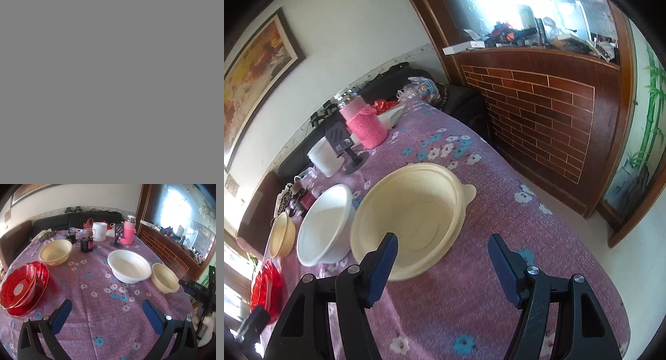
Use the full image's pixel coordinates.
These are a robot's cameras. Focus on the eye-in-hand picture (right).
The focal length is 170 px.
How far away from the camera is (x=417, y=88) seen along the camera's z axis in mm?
1003

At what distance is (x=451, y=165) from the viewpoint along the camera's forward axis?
24.7cm

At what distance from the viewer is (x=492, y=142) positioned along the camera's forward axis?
124.8 cm

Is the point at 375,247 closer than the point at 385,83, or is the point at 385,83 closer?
the point at 375,247

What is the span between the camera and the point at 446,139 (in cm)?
28.7

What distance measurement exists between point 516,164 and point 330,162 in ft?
3.673

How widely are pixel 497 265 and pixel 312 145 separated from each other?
1729 millimetres

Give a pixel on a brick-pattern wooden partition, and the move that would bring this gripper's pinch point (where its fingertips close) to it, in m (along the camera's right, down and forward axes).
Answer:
(536, 108), offset (0.443, -0.426, 0.511)

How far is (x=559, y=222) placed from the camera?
0.137 meters

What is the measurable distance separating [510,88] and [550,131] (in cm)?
29.1

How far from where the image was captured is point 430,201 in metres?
0.224

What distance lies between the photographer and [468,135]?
0.291 metres

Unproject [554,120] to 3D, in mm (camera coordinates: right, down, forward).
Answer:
(504, -317, 589)

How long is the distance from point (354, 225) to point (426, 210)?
96 millimetres

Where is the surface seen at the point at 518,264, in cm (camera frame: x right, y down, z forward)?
(3.9, 3.8, 7.5)

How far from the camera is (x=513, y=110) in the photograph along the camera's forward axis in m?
0.794

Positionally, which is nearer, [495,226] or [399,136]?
[495,226]

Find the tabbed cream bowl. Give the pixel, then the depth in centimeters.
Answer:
(414, 216), 22.3 centimeters

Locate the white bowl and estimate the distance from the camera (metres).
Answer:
(323, 224), 0.265 metres

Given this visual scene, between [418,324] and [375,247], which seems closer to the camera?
[418,324]
